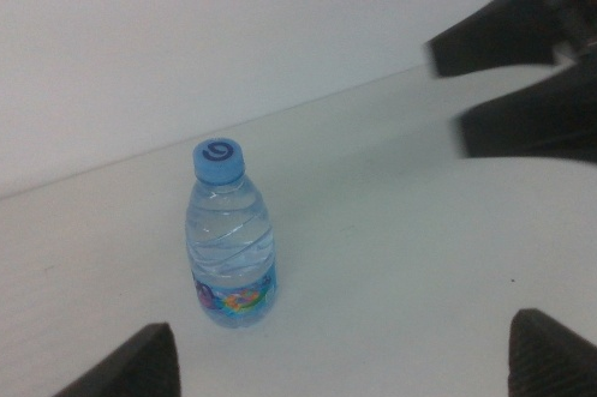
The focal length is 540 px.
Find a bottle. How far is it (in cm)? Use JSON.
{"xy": [232, 235], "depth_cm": 37.9}
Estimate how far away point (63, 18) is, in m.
0.486
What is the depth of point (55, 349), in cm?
45.3
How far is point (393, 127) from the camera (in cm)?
70.8
